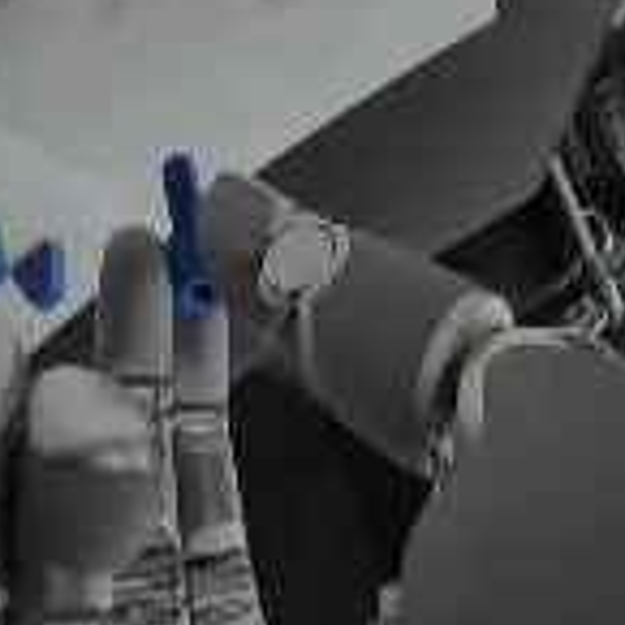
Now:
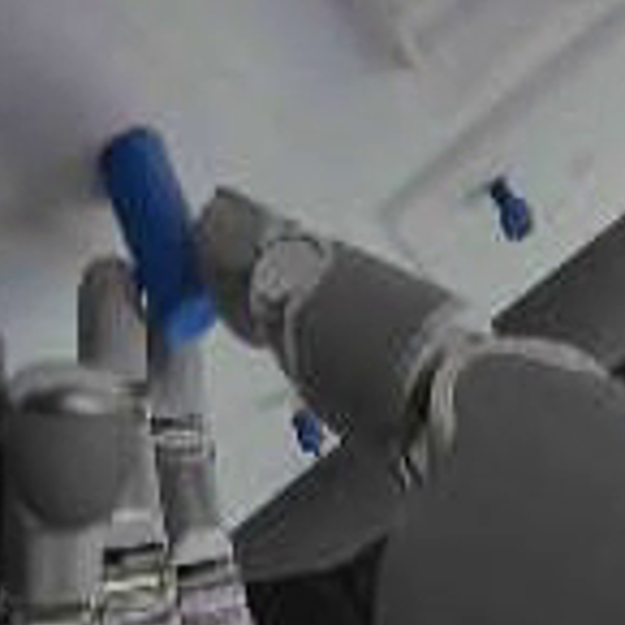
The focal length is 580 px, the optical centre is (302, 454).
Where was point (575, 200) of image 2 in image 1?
[299, 46]
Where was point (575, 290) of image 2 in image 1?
[343, 168]
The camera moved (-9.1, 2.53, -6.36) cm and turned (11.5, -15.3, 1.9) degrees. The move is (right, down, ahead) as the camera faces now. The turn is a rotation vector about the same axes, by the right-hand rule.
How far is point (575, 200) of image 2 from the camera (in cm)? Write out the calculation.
In image 1: (299, 46)
Lens distortion: too large to triangulate
Depth by eye ≈ 26.7 cm
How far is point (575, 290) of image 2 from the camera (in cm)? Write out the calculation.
In image 1: (343, 168)
Lens distortion: too large to triangulate
Depth by eye ≈ 39.0 cm
